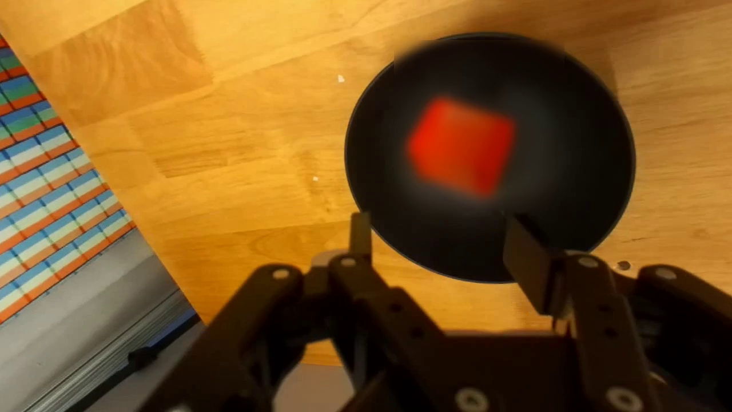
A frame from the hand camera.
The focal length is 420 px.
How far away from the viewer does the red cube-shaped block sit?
Approximately 29.9 centimetres
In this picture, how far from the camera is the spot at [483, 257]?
Approximately 30.9 centimetres
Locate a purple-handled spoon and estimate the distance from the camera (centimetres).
I'd need a view that shows the purple-handled spoon, and this one doesn't.
